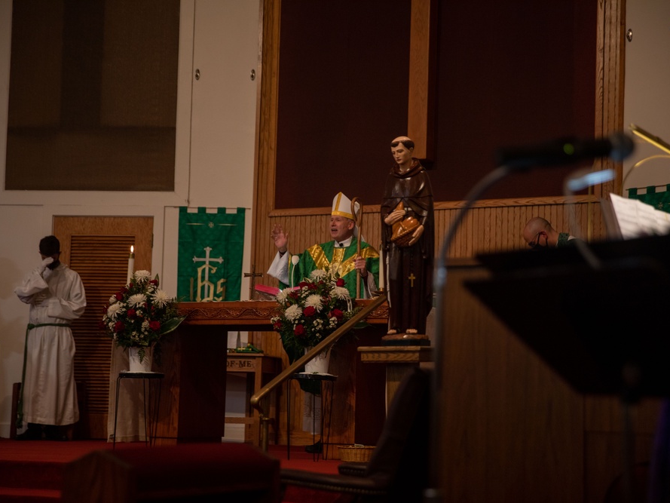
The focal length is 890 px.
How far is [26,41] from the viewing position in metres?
9.34

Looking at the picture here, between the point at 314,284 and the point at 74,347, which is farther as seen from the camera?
the point at 74,347

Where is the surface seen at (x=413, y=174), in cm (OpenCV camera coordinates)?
(47, -46, 538)

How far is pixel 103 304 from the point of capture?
882 cm

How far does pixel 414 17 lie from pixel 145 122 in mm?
2942

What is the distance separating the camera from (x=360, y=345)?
21.2ft

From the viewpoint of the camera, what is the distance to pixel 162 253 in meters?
8.96

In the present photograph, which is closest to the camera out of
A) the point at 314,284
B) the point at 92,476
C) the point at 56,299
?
the point at 92,476

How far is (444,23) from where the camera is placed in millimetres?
8579

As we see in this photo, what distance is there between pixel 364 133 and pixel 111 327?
11.4 feet

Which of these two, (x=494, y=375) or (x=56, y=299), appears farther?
(x=56, y=299)

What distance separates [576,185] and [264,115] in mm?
7654

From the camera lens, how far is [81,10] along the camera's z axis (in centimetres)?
934

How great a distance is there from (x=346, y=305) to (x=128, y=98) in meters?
4.09

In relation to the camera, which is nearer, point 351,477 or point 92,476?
point 92,476

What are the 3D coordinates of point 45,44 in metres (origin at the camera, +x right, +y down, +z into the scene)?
(-3.03, -2.16, 9.31)

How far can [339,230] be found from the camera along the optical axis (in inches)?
308

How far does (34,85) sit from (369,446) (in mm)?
5680

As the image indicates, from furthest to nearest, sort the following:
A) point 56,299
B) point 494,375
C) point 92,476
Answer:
1. point 56,299
2. point 494,375
3. point 92,476

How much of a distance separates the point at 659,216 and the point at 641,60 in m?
5.40

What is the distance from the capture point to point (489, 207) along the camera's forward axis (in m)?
8.13

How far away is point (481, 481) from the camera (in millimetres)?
3096

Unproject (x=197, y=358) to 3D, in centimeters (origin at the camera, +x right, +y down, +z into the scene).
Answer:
(-103, 80, 666)
